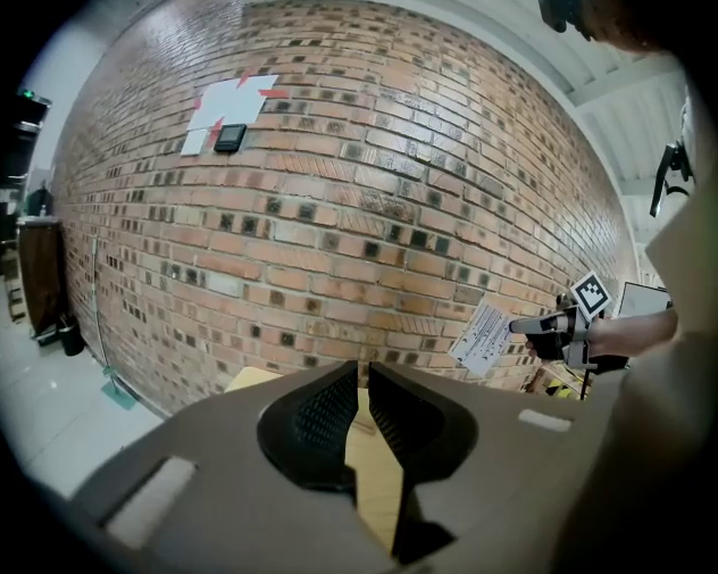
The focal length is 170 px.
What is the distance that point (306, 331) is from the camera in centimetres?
47.4

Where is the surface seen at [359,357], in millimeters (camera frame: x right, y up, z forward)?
(2, -217, 505)

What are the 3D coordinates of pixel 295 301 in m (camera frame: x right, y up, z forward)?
(-0.173, -0.041, 0.453)

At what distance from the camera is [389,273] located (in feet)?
1.50

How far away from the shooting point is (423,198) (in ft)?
1.37

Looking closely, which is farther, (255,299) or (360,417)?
(255,299)

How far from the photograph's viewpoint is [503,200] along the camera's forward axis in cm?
43.3

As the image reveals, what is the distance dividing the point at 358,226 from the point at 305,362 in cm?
42.9

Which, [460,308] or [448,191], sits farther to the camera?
[460,308]

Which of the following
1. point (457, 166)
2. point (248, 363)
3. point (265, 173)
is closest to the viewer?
point (265, 173)

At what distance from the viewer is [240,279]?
426 millimetres

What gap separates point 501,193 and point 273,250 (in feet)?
2.41

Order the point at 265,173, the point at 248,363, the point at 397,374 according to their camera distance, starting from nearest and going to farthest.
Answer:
1. the point at 397,374
2. the point at 265,173
3. the point at 248,363

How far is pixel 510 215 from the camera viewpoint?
1.461 ft

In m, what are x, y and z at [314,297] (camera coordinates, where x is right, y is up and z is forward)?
(-0.122, -0.028, 0.454)

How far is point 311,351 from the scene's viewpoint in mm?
489

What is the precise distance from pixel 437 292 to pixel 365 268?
230 millimetres

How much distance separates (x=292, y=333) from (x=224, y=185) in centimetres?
47.1

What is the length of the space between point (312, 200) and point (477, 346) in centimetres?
50.6

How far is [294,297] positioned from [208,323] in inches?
12.80

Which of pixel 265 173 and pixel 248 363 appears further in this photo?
pixel 248 363

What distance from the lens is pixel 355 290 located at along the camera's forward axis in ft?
1.50

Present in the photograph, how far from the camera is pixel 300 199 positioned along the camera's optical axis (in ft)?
1.29
